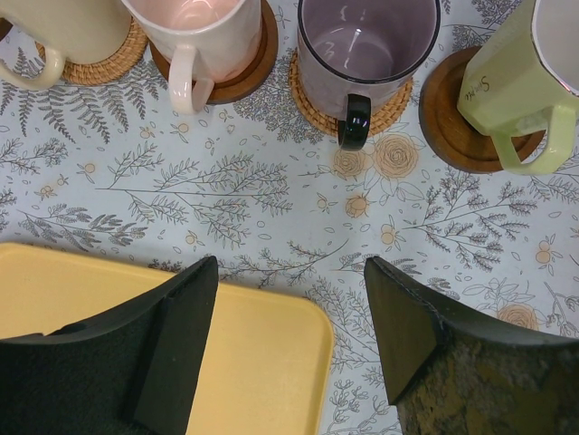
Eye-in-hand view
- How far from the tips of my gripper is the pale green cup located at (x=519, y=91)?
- 182mm
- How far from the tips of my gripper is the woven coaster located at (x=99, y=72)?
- 267mm
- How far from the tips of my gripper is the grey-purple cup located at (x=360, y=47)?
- 231mm
